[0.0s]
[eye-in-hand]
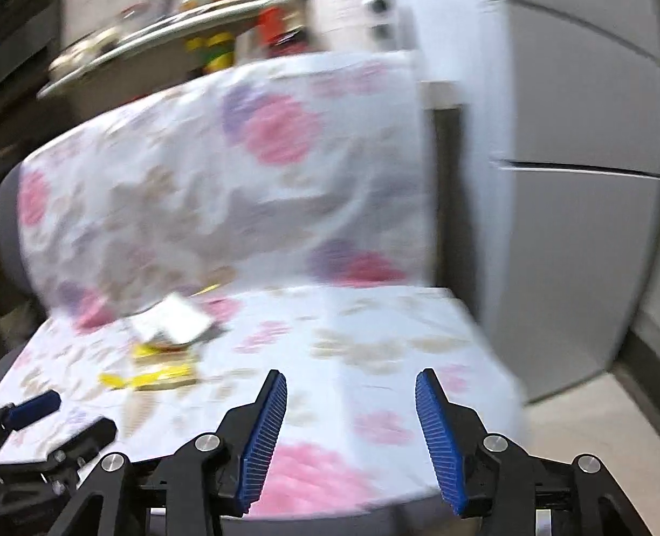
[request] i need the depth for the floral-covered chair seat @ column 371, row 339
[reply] 0.354 m
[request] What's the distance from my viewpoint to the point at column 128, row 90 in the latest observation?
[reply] 0.765 m
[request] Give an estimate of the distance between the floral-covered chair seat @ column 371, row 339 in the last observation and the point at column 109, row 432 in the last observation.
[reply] 0.272 m
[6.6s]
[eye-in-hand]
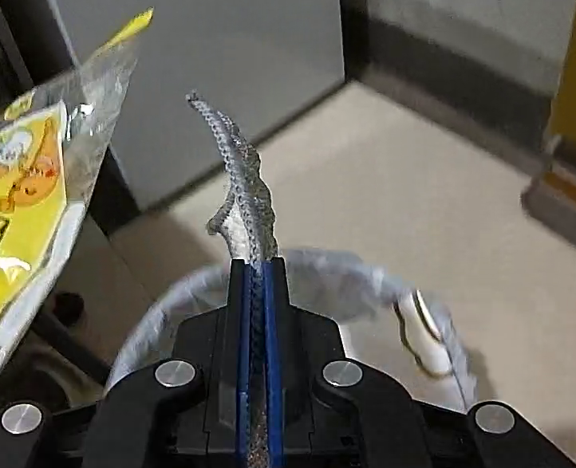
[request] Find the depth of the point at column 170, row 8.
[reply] 0.613 m
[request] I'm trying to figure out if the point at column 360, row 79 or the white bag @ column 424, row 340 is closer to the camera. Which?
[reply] the white bag @ column 424, row 340
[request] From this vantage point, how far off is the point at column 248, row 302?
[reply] 0.104 m
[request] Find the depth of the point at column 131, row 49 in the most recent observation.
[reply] 0.191 m
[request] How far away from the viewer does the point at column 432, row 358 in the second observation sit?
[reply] 0.341 m
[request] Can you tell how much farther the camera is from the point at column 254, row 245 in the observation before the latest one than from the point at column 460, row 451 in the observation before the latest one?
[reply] 0.421 m
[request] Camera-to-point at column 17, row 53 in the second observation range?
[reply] 0.641 m
